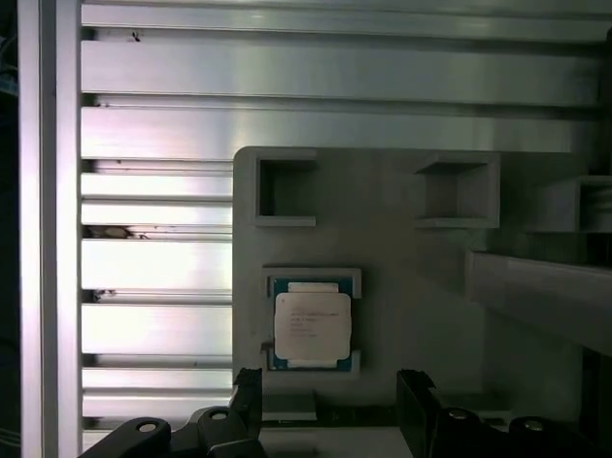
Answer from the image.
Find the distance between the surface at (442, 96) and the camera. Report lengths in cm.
About 23.4 cm.
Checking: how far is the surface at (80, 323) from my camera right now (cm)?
About 23.3 cm.
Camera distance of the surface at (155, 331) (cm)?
About 23.3 cm.
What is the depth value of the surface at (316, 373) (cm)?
About 21.8 cm.
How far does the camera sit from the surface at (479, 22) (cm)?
About 23.4 cm.
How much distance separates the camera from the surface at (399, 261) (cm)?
About 23.0 cm.
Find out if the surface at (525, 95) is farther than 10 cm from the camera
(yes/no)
Yes.
